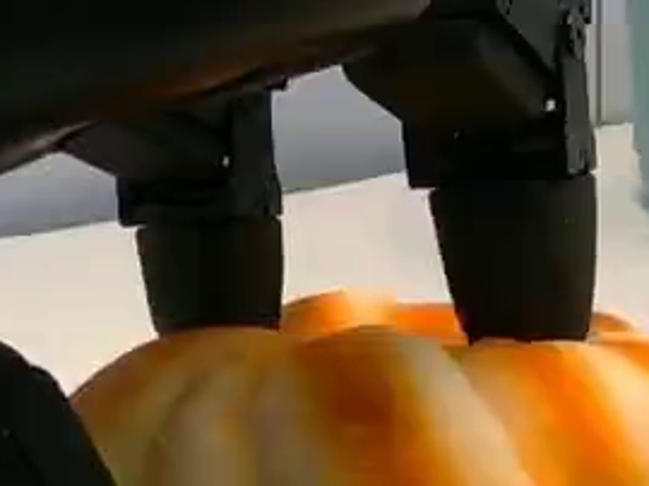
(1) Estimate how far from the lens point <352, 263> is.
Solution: 35.8 cm.
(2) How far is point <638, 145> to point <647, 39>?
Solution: 4.2 cm.
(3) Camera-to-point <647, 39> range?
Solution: 31.3 cm.
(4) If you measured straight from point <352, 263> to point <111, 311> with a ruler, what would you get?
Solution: 8.9 cm.
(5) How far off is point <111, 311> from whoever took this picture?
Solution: 35.8 cm.
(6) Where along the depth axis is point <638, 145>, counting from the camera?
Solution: 33.8 cm.
